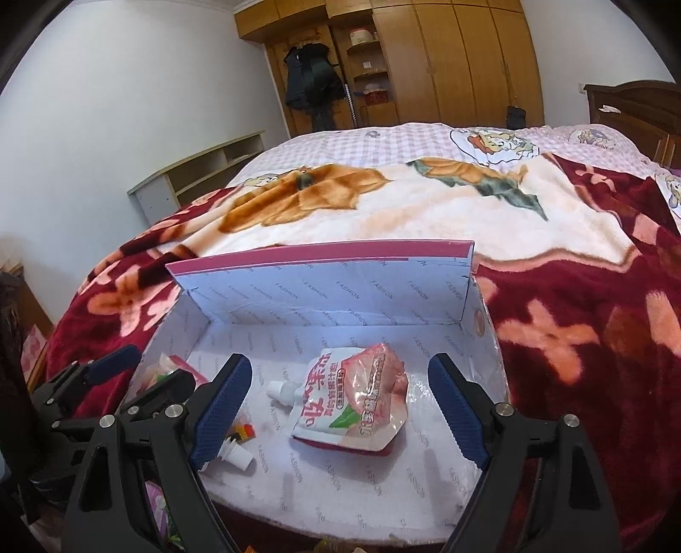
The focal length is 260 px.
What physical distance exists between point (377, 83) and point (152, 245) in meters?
2.925

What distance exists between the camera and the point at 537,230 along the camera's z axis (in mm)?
291

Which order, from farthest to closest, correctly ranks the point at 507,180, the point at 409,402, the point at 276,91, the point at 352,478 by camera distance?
1. the point at 276,91
2. the point at 507,180
3. the point at 409,402
4. the point at 352,478

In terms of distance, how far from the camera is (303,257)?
0.599 ft

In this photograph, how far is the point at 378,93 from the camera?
2252 millimetres

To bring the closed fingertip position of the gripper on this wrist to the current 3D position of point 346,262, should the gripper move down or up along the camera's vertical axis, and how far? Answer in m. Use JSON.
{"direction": "up", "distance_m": 0.052}

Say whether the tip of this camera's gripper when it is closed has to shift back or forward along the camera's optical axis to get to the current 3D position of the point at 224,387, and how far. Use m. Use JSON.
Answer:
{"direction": "back", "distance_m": 0.044}

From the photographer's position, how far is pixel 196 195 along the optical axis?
133.2cm

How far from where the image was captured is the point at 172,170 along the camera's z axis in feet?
3.679

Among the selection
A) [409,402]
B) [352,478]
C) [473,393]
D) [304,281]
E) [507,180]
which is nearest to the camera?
[473,393]

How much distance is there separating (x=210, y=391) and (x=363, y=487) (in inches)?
4.60

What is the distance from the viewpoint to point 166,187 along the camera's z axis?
42.58 inches

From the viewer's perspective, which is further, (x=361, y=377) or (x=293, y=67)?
(x=293, y=67)

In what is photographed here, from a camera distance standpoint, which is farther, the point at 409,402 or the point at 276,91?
the point at 276,91

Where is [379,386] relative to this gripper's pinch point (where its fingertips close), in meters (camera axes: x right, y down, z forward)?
(0.021, 0.023, 0.017)

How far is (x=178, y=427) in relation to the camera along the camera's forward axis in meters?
0.060

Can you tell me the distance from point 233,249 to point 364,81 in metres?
2.949

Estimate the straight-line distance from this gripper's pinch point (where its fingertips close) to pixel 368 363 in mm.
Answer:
33

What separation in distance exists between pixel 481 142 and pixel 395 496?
0.838 m

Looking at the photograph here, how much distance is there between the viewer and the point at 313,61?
2125 mm

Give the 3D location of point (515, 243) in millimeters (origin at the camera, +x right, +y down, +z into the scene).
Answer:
(225, -55, 282)

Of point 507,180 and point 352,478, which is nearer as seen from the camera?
point 352,478

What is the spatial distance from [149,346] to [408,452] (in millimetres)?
239

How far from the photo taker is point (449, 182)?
0.460m

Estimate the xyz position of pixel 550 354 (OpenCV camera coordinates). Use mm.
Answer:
(153, 50, 142)

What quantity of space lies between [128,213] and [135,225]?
0.090 meters

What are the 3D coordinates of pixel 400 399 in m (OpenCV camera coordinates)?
(0.036, 0.069, 0.145)
